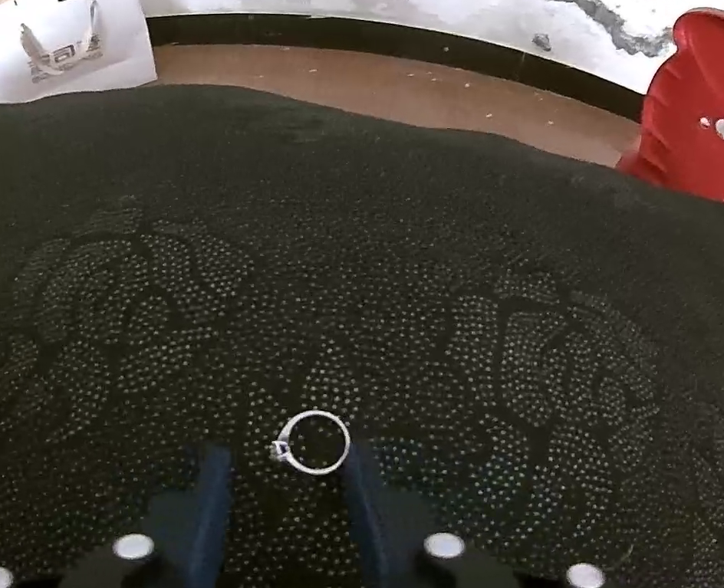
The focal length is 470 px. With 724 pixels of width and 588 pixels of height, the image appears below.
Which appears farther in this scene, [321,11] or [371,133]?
[321,11]

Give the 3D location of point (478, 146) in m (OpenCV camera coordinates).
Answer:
(0.061, -0.075, 0.228)

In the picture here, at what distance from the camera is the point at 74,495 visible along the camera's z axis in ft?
0.347

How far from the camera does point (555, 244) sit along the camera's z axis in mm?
190

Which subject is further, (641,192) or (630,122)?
(630,122)

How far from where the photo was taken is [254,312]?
0.494 ft

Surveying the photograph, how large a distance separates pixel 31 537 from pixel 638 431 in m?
0.199

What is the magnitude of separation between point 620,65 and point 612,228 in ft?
4.466

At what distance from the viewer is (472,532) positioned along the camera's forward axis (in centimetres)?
11.6

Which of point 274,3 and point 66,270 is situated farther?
point 274,3

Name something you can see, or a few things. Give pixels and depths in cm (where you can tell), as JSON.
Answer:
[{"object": "small silver ring", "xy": [315, 442]}, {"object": "white paper bag", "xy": [66, 42], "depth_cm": 82.7}]

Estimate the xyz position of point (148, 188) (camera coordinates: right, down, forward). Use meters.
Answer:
(-0.089, -0.047, 0.183)

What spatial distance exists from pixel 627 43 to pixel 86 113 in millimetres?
1467

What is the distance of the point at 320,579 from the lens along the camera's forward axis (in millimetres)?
104

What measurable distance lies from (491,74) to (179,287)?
137.9 cm

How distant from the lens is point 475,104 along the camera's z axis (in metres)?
1.153

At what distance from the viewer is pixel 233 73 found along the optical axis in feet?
3.724

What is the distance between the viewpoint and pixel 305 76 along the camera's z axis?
115.0 cm
